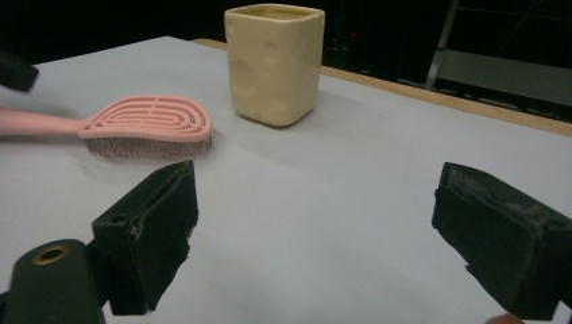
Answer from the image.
> From where this photo was taken, how far away is point (96, 158)?
27.0 centimeters.
> Between point (180, 88) and point (340, 16), which is at greater depth?
Point (340, 16), I'd say.
> What's the range from the camera to point (491, 284)?
Roughly 7.1 centimeters from the viewpoint.
> From where the camera is, is point (418, 284) the more distant one compared to point (501, 56)? Reply YES or NO.
NO
> Say the depth of point (387, 213).
Roughly 22.1 centimeters.
